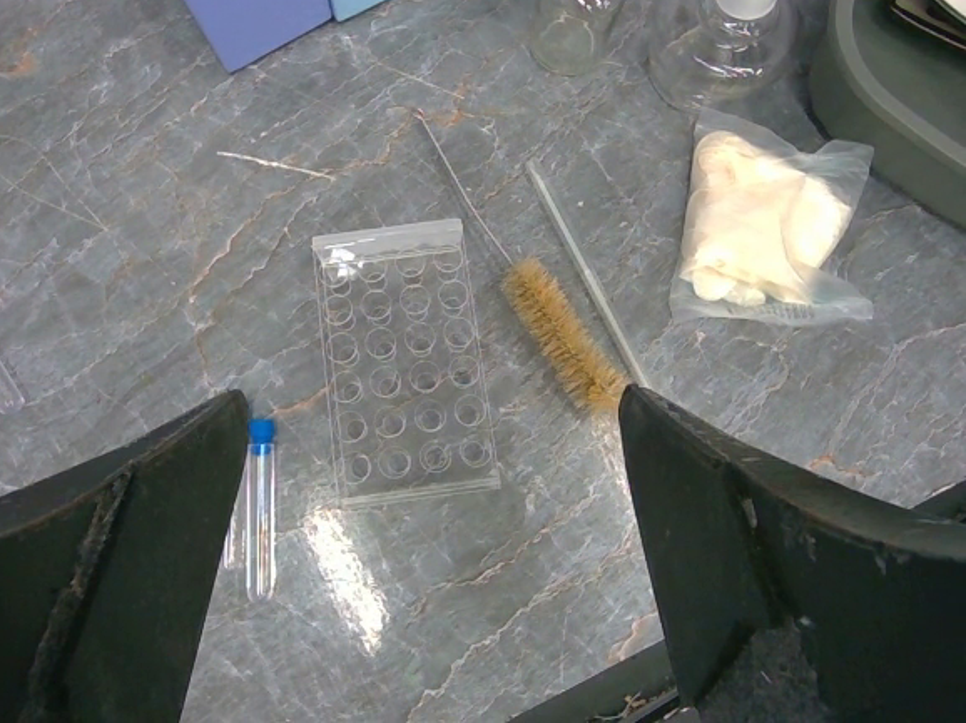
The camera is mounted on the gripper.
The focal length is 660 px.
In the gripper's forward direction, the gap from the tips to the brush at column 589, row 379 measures 10.6 cm.
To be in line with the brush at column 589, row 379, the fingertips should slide 7.6 cm to the right.
